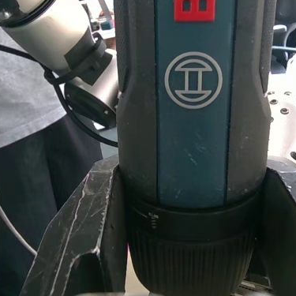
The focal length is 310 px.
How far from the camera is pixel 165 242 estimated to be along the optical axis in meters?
0.08

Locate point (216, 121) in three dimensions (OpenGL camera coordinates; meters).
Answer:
(0.014, 0.006, -0.063)

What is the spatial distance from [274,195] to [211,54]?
37 mm

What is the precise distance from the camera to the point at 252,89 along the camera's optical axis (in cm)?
6.3

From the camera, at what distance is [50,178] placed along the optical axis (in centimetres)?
65.9

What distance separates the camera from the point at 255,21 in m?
0.06

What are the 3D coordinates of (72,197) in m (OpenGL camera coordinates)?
(-0.017, -0.011, -0.072)

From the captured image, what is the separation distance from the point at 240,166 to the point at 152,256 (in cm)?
3.3

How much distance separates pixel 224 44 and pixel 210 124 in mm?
16

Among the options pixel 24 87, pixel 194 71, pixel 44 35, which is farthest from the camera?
pixel 24 87

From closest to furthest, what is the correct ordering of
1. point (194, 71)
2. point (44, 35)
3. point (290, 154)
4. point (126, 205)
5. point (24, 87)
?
point (194, 71), point (126, 205), point (290, 154), point (44, 35), point (24, 87)

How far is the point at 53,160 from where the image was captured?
64.6 cm

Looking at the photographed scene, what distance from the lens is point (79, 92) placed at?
0.27 m

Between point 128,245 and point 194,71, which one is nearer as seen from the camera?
point 194,71

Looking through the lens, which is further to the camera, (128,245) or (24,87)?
(24,87)

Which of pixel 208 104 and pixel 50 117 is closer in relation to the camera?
pixel 208 104

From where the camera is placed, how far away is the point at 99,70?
27.1cm

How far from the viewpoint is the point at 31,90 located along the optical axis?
533 millimetres

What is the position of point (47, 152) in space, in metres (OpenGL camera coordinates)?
(-0.203, -0.009, -0.637)

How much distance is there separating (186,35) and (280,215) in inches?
1.77

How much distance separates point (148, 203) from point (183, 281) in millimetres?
25

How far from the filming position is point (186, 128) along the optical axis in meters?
0.06
